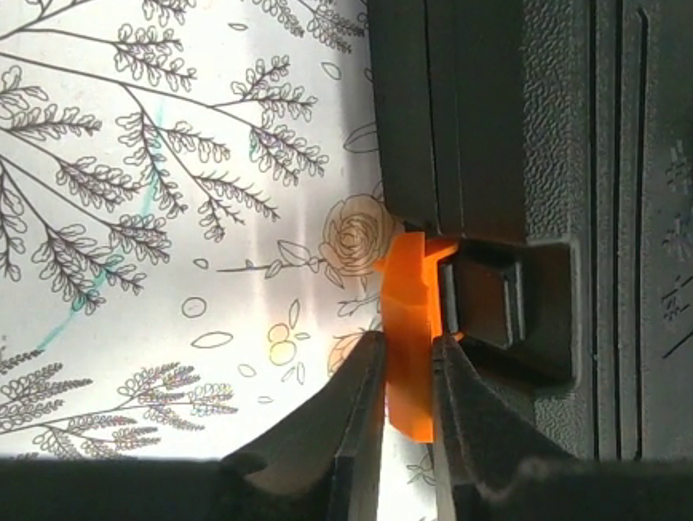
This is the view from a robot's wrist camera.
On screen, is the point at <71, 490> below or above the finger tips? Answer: below
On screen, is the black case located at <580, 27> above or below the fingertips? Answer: above
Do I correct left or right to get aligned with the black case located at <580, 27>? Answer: right
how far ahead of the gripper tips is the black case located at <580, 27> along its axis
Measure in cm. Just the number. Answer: 4.7
